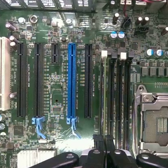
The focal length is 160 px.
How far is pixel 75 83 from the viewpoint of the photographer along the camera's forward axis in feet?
0.657

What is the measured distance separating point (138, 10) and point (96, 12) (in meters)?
0.054

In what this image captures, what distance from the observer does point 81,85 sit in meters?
0.203

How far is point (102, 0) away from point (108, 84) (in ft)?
0.341

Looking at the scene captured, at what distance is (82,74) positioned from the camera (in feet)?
0.666

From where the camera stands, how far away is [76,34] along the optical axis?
0.204 m

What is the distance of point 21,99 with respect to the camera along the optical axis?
0.658 feet

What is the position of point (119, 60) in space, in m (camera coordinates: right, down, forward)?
(0.043, -0.029, 0.194)

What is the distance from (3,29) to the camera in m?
0.208

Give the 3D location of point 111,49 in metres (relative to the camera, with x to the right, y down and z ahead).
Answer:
(0.034, -0.044, 0.201)

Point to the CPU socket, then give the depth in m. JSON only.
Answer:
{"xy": [162, 122], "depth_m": 0.194}

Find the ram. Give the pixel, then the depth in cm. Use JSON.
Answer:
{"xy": [104, 96], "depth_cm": 20.0}

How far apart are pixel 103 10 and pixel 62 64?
3.39 inches

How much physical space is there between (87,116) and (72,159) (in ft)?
0.336

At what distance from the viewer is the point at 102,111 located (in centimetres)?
19.9

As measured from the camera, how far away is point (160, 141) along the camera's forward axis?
0.634ft
